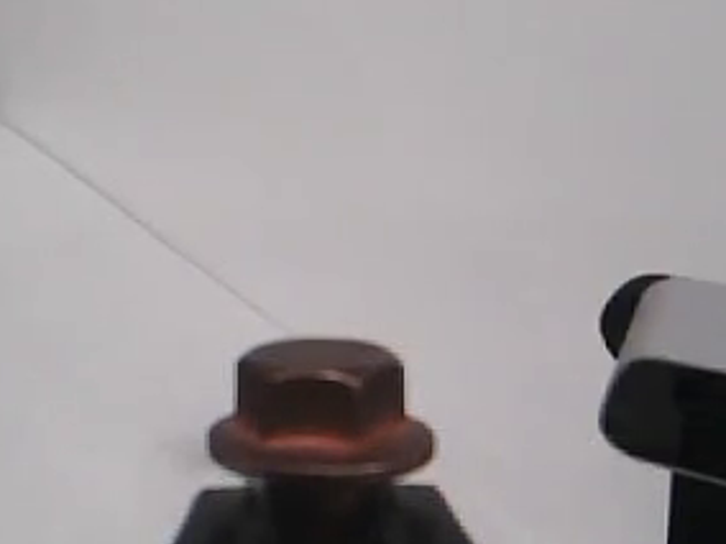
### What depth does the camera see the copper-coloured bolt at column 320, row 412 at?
It's roughly 10.5 cm from the lens.

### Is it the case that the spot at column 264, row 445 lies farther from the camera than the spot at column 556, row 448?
Nope

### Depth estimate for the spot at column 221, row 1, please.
About 73.5 cm from the camera.

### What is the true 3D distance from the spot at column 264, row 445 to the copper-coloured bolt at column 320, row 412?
It comes to 0.5 cm.

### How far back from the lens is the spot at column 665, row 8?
65.3 cm or so.

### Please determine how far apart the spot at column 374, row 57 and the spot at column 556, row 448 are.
Just about 24.6 cm.

